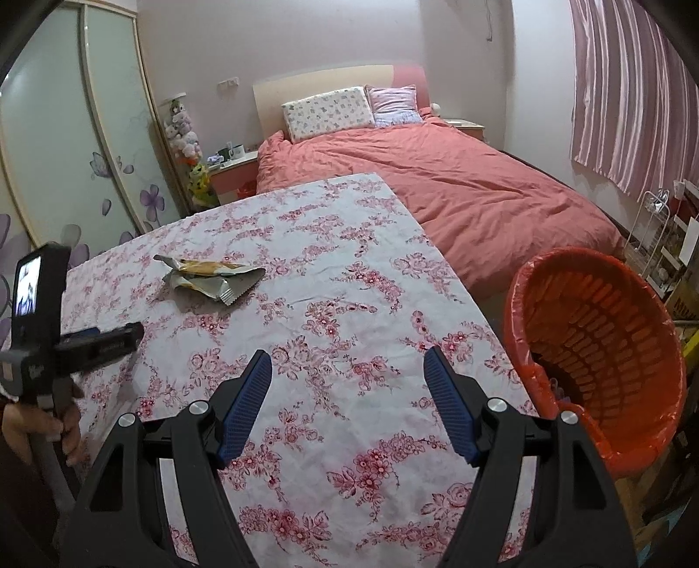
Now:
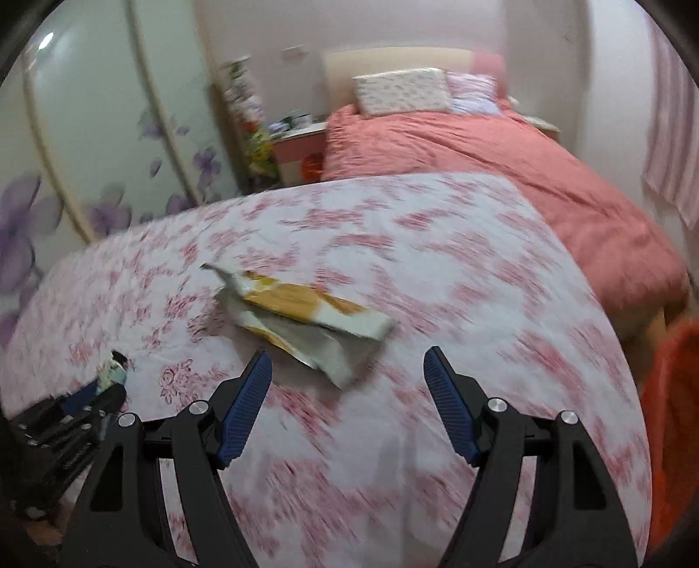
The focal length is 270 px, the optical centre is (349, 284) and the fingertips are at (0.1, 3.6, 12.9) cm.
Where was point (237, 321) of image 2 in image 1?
[176, 286]
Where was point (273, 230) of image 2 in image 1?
[200, 237]
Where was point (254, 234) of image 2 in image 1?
[188, 241]
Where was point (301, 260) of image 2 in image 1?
[216, 250]
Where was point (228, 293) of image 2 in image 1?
[170, 274]
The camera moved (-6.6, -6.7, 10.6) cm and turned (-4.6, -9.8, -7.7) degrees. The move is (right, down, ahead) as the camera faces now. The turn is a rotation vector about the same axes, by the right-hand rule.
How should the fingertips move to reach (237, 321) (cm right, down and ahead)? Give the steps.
Same point in image 1: (176, 286)
Lens distortion: too large to triangulate
Estimated depth: about 17.4 cm
Right of the camera: about -7.7 cm
Down from the camera: about 2.6 cm
From the fingertips = (right, down, depth) - fingertips = (-7.7, 2.6, 17.4) - (0.1, 3.6, 12.9) = (-7.8, -1.0, 4.5) cm
Would the fingertips close on that exact spot? no
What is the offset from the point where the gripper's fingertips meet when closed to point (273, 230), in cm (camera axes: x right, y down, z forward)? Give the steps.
Same point in image 1: (200, 237)
Lens distortion: too large to triangulate
Estimated depth: about 26.9 cm
Right of the camera: about -7.9 cm
Down from the camera: about -5.5 cm
From the fingertips = (right, down, depth) - fingertips = (-7.9, -5.5, 26.9) - (0.1, 3.6, 12.9) = (-8.0, -9.1, 14.0) cm
Would the fingertips close on that exact spot? no
